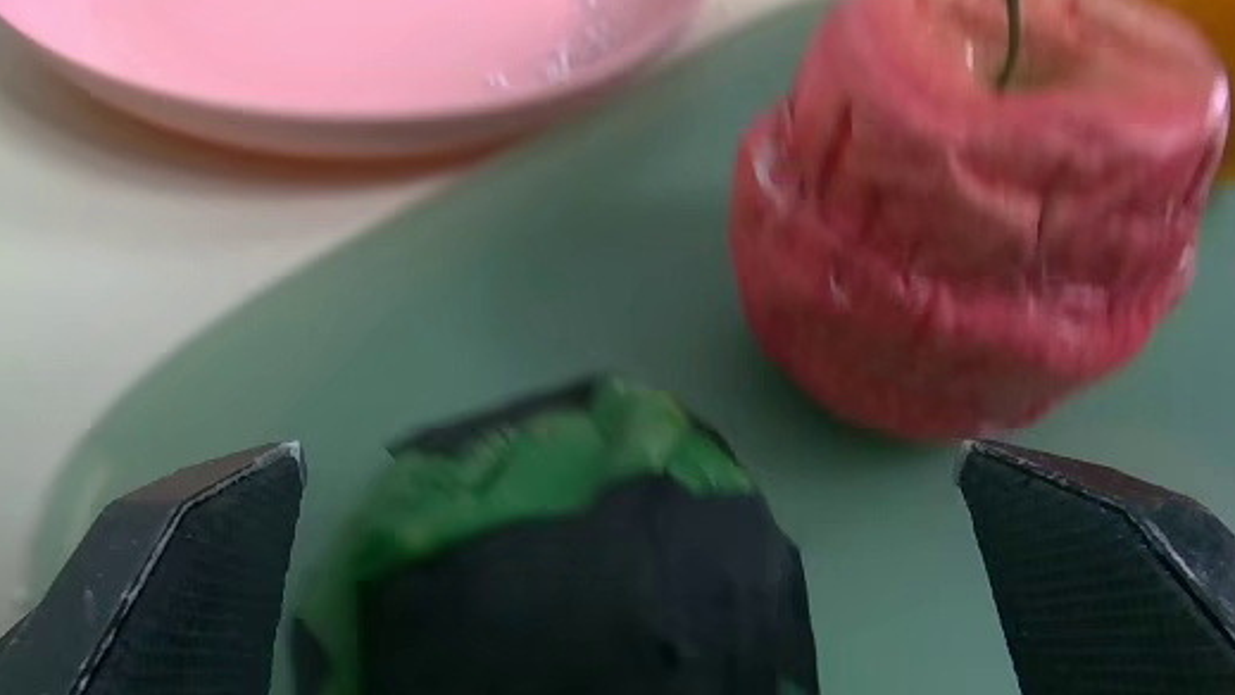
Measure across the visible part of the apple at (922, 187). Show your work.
True span ≈ 7.0 cm
Opposite edges: (743, 145), (1195, 251)
Apparent span = √((1195 − 743)² + (251 − 145)²) = 464 px
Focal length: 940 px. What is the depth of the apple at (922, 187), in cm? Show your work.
Depth = focal length × true span / apparent span = 940 × 7.0 / 464 = 14.2 cm
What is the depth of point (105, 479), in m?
0.157
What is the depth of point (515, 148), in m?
0.224
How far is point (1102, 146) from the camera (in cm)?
12.7
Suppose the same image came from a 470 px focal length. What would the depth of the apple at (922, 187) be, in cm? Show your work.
Depth = focal length × true span / apparent span = 470 × 7.0 / 464 = 7.1 cm
